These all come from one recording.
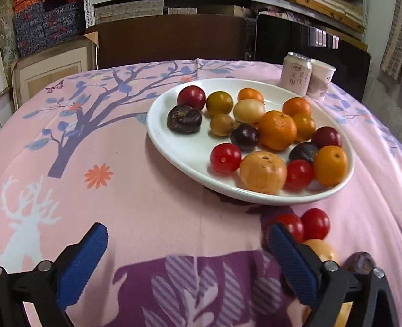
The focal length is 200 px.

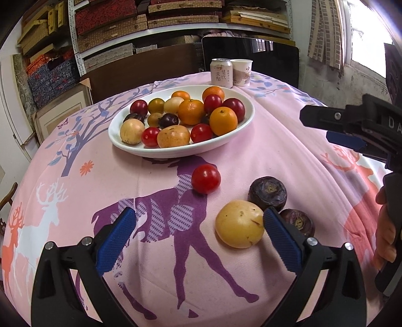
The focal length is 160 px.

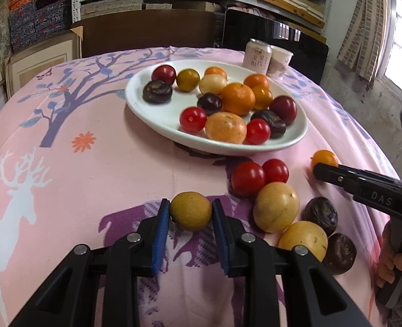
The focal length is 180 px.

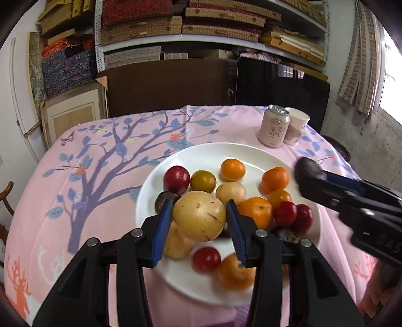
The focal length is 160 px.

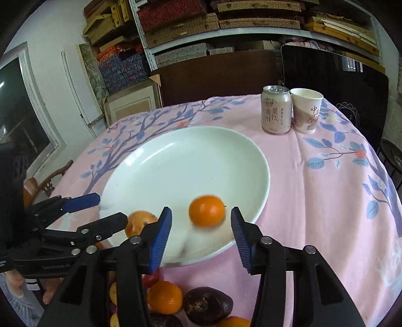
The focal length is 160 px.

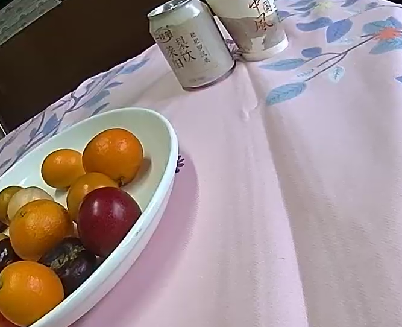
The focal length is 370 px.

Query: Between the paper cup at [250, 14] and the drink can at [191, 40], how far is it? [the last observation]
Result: roughly 6.4 cm
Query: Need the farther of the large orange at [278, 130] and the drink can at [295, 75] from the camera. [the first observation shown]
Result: the drink can
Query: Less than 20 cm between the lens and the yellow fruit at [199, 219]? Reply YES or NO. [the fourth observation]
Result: YES
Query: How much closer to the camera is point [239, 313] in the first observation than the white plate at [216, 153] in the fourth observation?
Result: 17.4 cm
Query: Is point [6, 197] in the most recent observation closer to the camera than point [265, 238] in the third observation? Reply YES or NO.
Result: NO
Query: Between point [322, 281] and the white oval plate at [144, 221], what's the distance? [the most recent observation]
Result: roughly 9.4 cm
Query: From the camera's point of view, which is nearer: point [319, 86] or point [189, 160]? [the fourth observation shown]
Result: point [189, 160]
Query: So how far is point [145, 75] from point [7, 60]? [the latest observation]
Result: roughly 83.9 cm
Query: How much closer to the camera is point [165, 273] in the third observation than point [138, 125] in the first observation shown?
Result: 14.5 cm
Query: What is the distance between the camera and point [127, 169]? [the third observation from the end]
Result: roughly 26.5 cm
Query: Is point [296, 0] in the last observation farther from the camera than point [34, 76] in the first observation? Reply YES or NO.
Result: NO
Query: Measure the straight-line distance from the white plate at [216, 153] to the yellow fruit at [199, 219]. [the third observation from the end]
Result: roughly 18.7 cm
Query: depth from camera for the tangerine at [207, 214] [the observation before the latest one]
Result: roughly 16.1 cm
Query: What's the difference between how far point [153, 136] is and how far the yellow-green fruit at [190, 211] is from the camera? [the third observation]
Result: roughly 8.2 cm
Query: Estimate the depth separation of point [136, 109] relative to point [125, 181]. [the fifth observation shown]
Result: roughly 85.8 cm
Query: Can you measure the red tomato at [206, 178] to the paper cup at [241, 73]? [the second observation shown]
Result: roughly 39.1 cm
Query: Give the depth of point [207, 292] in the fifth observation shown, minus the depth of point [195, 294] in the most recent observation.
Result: -7.1 cm
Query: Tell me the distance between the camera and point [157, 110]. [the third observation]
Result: roughly 21.7 cm
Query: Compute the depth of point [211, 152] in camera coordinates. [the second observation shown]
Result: roughly 21.0 cm
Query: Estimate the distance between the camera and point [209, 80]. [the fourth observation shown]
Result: roughly 92.0 cm
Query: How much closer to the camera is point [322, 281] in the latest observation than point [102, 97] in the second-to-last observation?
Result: 102.0 cm
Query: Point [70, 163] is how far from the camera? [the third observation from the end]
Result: roughly 27.2 cm
